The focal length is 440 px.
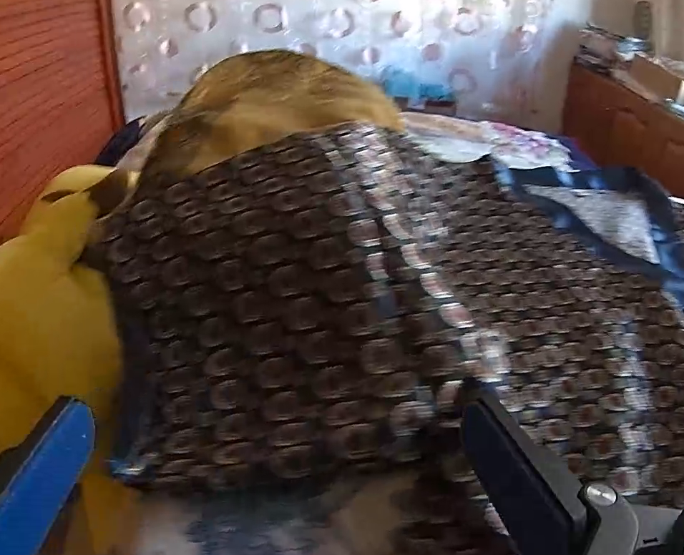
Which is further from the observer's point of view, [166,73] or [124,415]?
[166,73]

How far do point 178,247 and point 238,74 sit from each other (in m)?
0.249

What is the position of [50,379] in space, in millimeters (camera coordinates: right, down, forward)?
(-226, 82, 284)

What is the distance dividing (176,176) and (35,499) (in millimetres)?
274

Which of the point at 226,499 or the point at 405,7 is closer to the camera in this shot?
the point at 226,499

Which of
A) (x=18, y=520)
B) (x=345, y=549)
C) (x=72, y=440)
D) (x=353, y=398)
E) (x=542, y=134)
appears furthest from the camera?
(x=542, y=134)

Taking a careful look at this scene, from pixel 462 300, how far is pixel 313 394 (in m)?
0.125

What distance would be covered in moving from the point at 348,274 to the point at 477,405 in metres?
0.135

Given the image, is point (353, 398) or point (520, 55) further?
point (520, 55)

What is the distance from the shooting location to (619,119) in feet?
5.486

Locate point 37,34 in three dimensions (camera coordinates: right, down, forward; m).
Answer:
(-0.593, -0.500, 0.627)

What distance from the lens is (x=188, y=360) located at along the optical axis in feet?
0.724

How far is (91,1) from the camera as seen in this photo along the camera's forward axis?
818 millimetres

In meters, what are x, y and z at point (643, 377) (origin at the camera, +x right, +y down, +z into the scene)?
(0.196, 0.062, 0.228)

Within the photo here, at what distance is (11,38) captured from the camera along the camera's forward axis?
0.544 meters

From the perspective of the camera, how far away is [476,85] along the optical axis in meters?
2.014

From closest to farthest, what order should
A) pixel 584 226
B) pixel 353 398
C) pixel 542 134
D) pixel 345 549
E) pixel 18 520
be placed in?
pixel 18 520
pixel 345 549
pixel 353 398
pixel 584 226
pixel 542 134

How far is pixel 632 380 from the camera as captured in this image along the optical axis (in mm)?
221

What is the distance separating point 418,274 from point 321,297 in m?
0.052

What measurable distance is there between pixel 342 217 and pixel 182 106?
250 millimetres

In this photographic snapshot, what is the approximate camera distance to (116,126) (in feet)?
3.593

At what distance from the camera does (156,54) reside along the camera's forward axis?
1.791 metres

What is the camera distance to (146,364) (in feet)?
0.734
